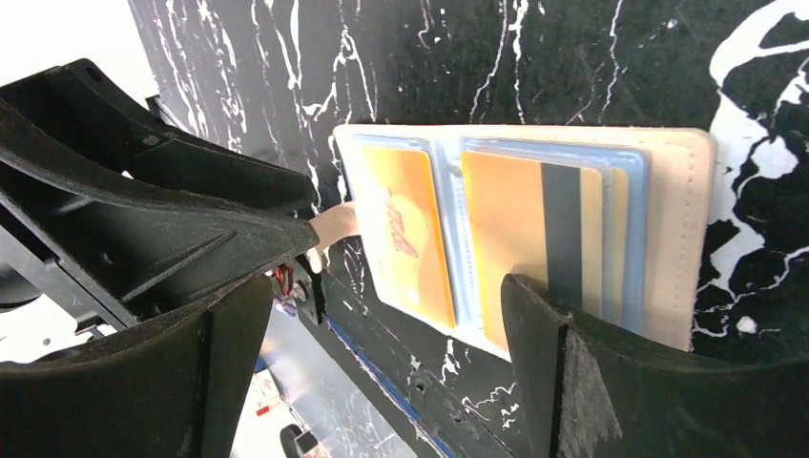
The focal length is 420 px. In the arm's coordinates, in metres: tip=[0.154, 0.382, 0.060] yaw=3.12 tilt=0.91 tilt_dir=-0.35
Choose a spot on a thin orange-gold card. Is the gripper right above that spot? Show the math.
Thin orange-gold card: pixel (388, 171)
Spot straight below the gripper: (450, 245)
Gap right in the image ~ -0.037 m
Gap up in the image ~ 0.019 m
Image right, in the arm's axes = (cos(yaw), sin(yaw)) = (cos(3.12), sin(3.12)) = (-1.000, 0.022)
Image up, in the arm's axes = (-sin(yaw), cos(yaw)) = (-0.022, -1.000)
Move = gap right * image right + gap up * image up = -0.037 * (-1.000, 0.022) + 0.019 * (-0.022, -1.000) = (0.037, -0.020) m
New position = tip + move = (0.154, 0.382) + (0.037, -0.020) = (0.191, 0.362) m
Length of the move = sqrt(0.037**2 + (-0.020)**2) = 0.042 m
Lined up (within 0.02 m)? 0.042 >= 0.02, so no
